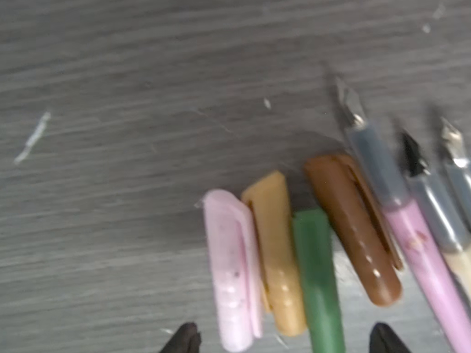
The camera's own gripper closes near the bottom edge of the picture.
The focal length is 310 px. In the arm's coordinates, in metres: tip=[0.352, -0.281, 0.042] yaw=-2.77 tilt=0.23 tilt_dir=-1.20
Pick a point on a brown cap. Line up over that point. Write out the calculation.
Brown cap: pixel (345, 198)
Going straight down, the gripper lands at: (279, 311)
Gap right in the picture ≈ 0.022 m
Gap up in the picture ≈ 0.038 m
Picture right, in the arm's axes = (cos(yaw), sin(yaw)) = (cos(-2.77), sin(-2.77)) = (-0.932, -0.363)
Picture up, in the arm's axes = (-sin(yaw), cos(yaw)) = (0.363, -0.932)
Move = gap right × picture right + gap up × picture up = 0.022 × (-0.932, -0.363) + 0.038 × (0.363, -0.932) = (-0.007, -0.043) m
New position = tip + move = (0.352, -0.281) + (-0.007, -0.043) = (0.345, -0.324) m
Distance to move = √((-0.007)² + (-0.043)²) = 0.044 m
Lined up before moving (within 0.02 m)? 0.044 ≥ 0.02, so no
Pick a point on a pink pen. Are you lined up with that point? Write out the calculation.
Pink pen: pixel (400, 207)
Going straight down, the gripper lands at: (279, 311)
Gap right in the picture ≈ 0.041 m
Gap up in the picture ≈ 0.034 m
Picture right, in the arm's axes = (cos(yaw), sin(yaw)) = (cos(-2.77), sin(-2.77)) = (-0.932, -0.363)
Picture up, in the arm's axes = (-sin(yaw), cos(yaw)) = (0.363, -0.932)
Move = gap right × picture right + gap up × picture up = 0.041 × (-0.932, -0.363) + 0.034 × (0.363, -0.932) = (-0.026, -0.047) m
New position = tip + move = (0.352, -0.281) + (-0.026, -0.047) = (0.326, -0.328) m
Distance to move = √((-0.026)² + (-0.047)²) = 0.054 m
Lined up (within 0.02 m)? 0.054 ≥ 0.02, so no
